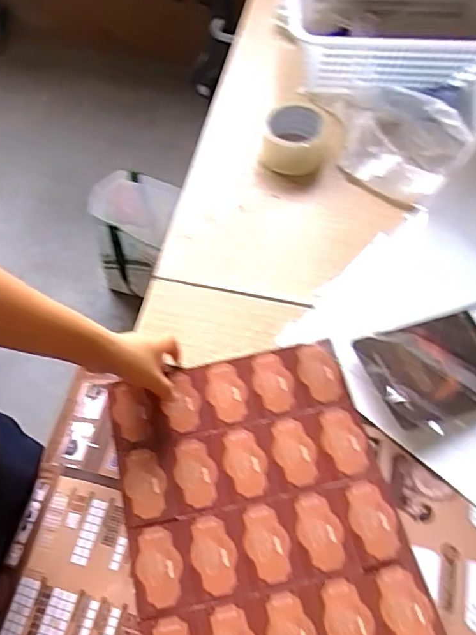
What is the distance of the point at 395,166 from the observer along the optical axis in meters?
0.753

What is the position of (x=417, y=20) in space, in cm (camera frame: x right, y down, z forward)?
(30.0, -50.2, 96.3)

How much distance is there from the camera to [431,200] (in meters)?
0.725

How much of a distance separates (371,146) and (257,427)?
45.6cm

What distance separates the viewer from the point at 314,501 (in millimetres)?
515

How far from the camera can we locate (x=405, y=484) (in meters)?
0.536

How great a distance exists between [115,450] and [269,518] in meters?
0.180

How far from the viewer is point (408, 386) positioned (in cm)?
56.9

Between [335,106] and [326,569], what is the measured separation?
0.698 metres

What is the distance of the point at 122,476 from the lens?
513 millimetres

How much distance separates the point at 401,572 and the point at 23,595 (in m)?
0.372

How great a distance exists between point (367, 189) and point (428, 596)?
52.7cm

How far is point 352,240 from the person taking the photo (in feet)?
2.336

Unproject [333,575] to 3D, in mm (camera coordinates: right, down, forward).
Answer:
(91, 253, 480)

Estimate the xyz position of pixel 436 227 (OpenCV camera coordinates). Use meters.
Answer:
(0.254, -0.112, 0.708)

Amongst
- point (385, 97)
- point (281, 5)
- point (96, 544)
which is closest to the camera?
point (96, 544)

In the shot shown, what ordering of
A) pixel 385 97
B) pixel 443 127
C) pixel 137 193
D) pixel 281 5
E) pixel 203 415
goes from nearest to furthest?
1. pixel 203 415
2. pixel 443 127
3. pixel 385 97
4. pixel 281 5
5. pixel 137 193

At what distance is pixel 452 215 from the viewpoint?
70.7 cm

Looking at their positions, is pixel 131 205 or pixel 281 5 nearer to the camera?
pixel 281 5

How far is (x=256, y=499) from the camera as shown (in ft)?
1.686

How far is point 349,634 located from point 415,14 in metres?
0.967

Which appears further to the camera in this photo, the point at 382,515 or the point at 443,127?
the point at 443,127

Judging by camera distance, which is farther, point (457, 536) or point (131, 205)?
point (131, 205)
